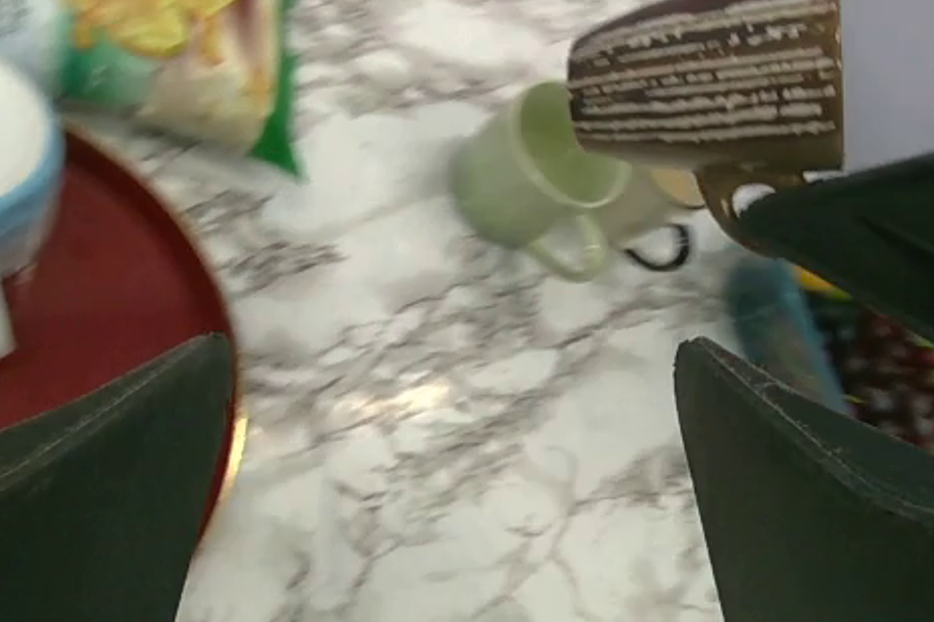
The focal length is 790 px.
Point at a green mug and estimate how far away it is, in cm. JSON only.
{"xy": [526, 180], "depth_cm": 47.0}
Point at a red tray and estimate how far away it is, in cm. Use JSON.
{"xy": [119, 288], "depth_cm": 40.8}
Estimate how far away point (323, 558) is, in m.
0.420
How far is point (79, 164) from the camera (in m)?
0.412
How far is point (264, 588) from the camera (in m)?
0.401
